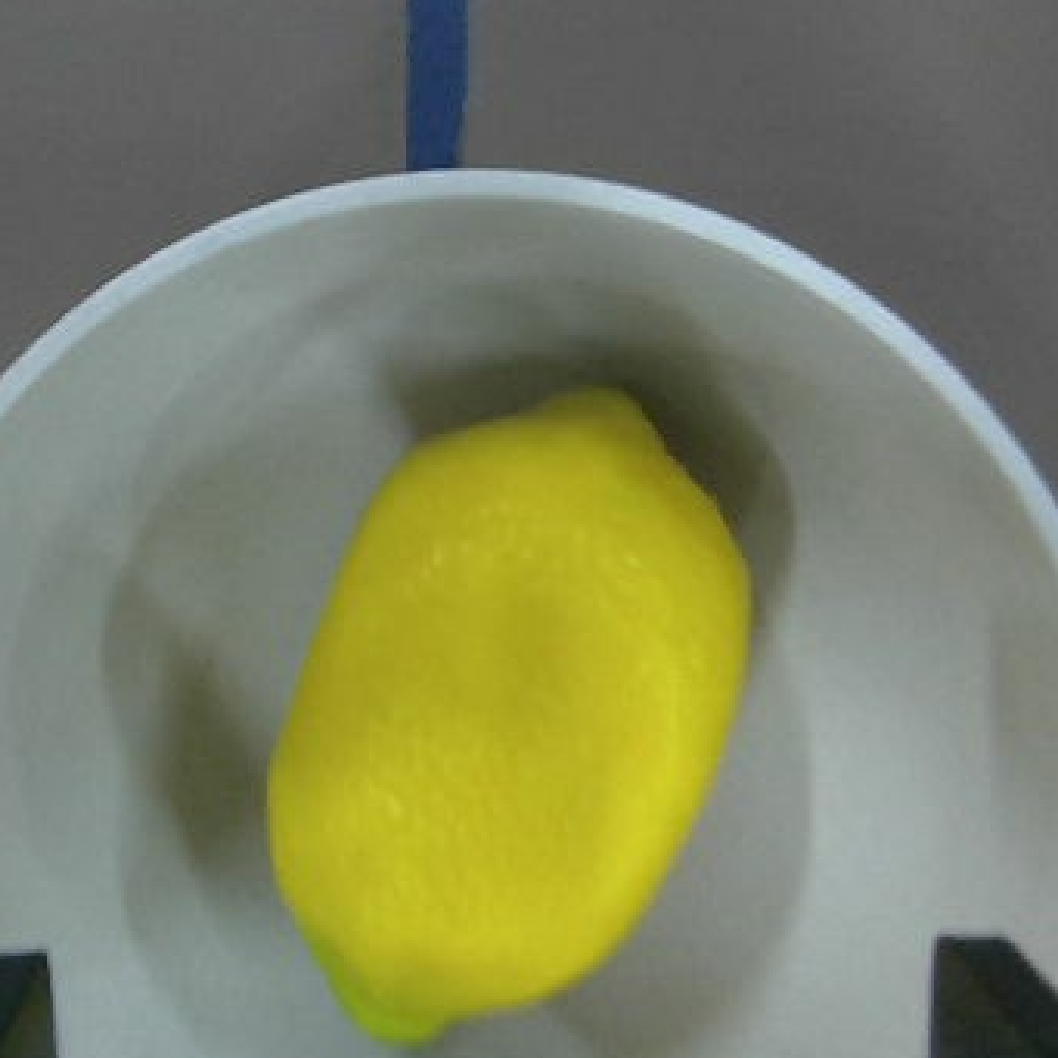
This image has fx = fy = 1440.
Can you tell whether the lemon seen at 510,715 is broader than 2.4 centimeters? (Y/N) Y
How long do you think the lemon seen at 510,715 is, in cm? 9.6 centimeters
